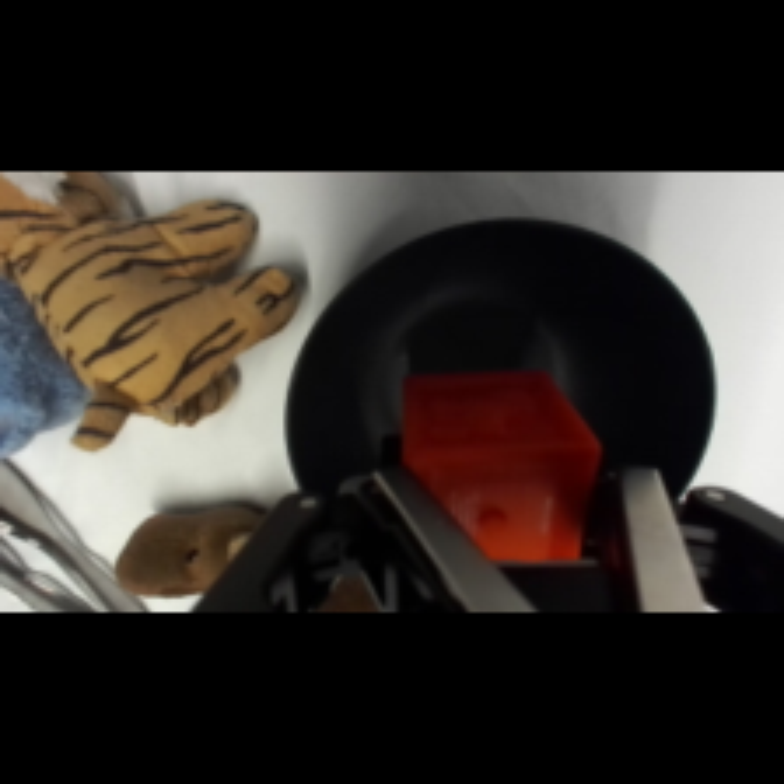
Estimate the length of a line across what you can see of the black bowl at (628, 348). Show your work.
Real size ≈ 15.8 cm
Edge pixels: (303, 355), (709, 359)
Size in the image = sqrt((709 - 303)^2 + (359 - 355)^2) = 406 px
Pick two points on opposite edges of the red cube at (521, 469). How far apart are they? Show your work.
Real size ≈ 5.0 cm
Edge pixels: (411, 469), (596, 469)
Size in the image = 596 - 411 = 185 px
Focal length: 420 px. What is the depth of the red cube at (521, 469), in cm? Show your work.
Distance = focal length * real size / size in the image = 420 * 5.0 / 185 = 11.4 cm
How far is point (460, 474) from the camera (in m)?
0.114
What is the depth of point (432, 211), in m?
0.197
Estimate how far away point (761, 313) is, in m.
0.211
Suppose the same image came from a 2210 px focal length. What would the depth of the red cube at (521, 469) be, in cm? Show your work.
Distance = focal length * real size / size in the image = 2210 * 5.0 / 185 = 59.7 cm
